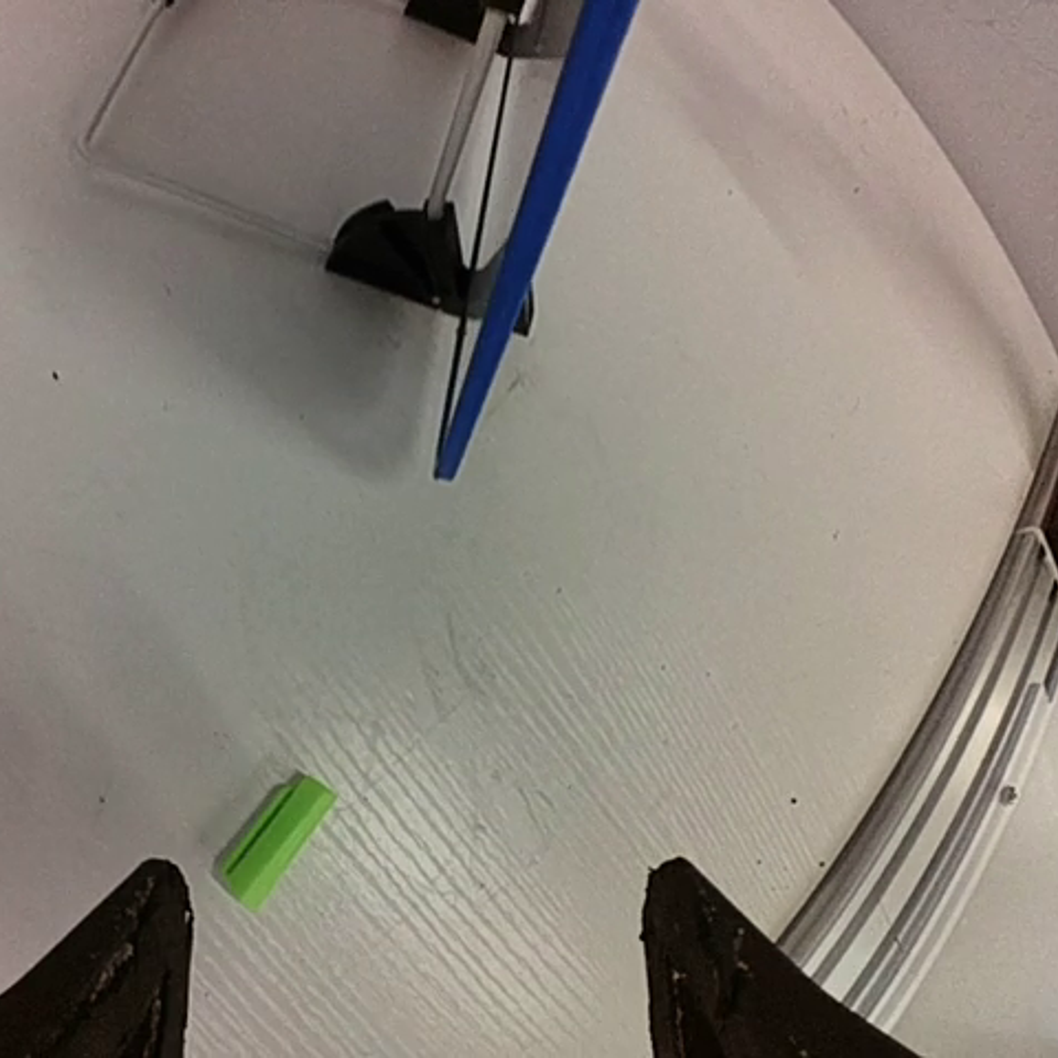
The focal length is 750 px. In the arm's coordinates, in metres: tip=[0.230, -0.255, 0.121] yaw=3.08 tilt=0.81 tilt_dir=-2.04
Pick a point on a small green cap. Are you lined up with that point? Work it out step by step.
Small green cap: pixel (278, 838)
Going straight down, the gripper lands at: (267, 809)
Error right in the picture: about 0.002 m
Error up in the picture: about -0.008 m
Picture right, in the arm's axes = (cos(yaw), sin(yaw)) = (cos(3.08), sin(3.08)) = (-0.998, 0.062)
Picture up, in the arm's axes = (-sin(yaw), cos(yaw)) = (-0.062, -0.998)
Move = error right * picture right + error up * picture up = 0.002 * (-0.998, 0.062) + (-0.008) * (-0.062, -0.998) = (-0.002, 0.008) m
New position = tip + move = (0.230, -0.255) + (-0.002, 0.008) = (0.228, -0.247) m
Length of the move = sqrt((-0.002)^2 + 0.008^2) = 0.008 m
Lined up (within 0.02 m)? 0.008 < 0.02, so yes
